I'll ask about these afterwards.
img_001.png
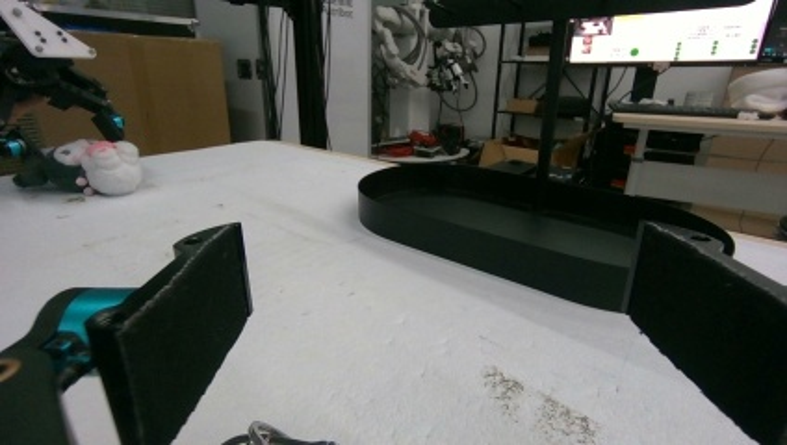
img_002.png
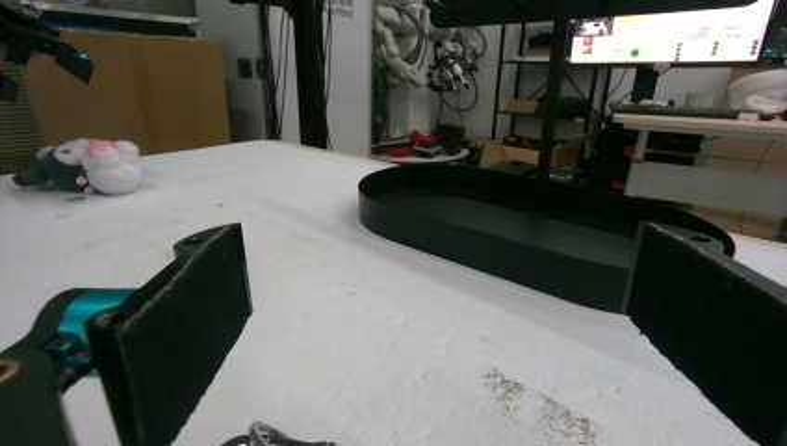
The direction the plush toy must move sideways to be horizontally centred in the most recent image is right.
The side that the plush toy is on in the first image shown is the left.
